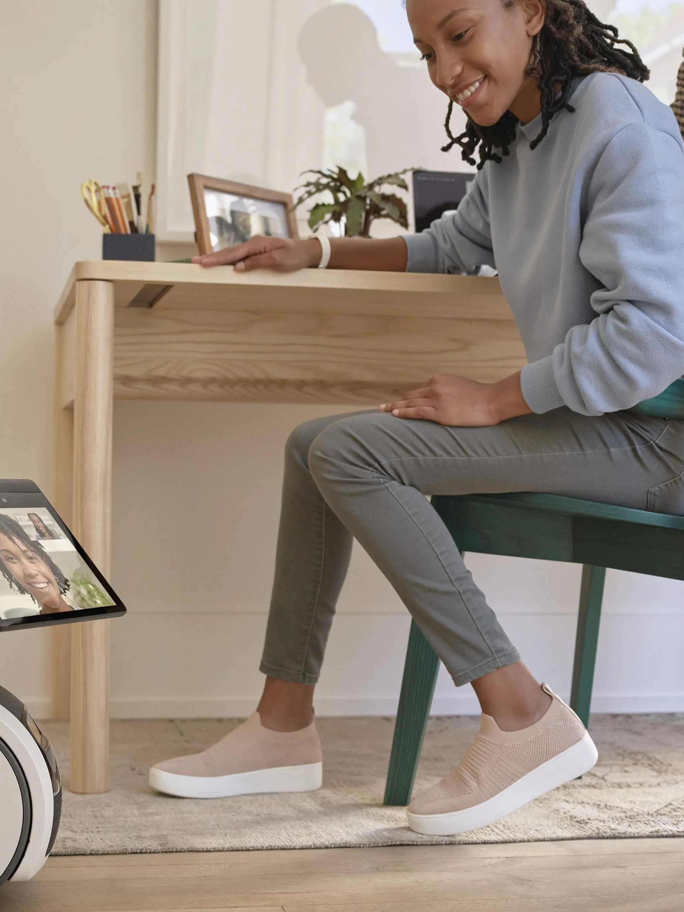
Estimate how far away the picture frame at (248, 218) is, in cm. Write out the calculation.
Opposite edges: (193, 214), (295, 214)
Physical size ≈ 15.4 cm
Size in the image = 295 - 193 = 102 px
Focal length ≈ 1300 px
Distance = focal length * physical size / size in the image = 1300 * 15.4 / 102 = 196.3 cm
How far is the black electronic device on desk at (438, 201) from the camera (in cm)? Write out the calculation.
Opposite edges: (410, 176), (475, 176)
Physical size ≈ 10.0 cm
Size in the image = 475 - 410 = 65 px
Distance = focal length * physical size / size in the image = 1300 * 10.0 / 65 = 200.0 cm
